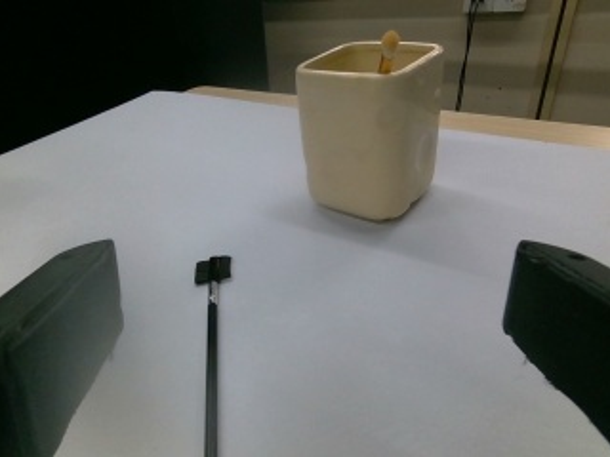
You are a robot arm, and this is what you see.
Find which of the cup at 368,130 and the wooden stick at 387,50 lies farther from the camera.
cup
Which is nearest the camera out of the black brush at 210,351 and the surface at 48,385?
surface at 48,385
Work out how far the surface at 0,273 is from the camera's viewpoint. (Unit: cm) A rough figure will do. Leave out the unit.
31
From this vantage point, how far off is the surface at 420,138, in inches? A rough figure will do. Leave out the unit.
11
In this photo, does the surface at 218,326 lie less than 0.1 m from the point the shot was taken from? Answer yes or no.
no
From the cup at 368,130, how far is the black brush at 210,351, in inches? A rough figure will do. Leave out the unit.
7
